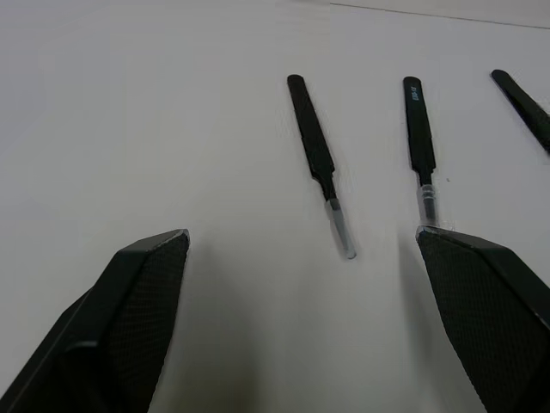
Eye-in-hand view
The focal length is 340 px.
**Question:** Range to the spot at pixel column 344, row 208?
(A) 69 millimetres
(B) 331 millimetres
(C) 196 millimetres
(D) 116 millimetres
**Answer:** (D) 116 millimetres

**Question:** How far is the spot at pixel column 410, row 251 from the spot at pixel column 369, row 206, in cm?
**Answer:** 2.0 centimetres

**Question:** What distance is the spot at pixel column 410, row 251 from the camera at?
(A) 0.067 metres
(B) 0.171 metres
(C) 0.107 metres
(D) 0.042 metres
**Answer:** (C) 0.107 metres

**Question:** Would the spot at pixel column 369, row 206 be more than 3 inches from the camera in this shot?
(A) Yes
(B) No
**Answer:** (A) Yes

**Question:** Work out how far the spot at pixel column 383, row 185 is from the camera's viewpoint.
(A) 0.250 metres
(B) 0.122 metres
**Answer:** (B) 0.122 metres

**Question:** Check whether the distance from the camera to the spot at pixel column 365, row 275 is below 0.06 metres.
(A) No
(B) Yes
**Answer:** (A) No

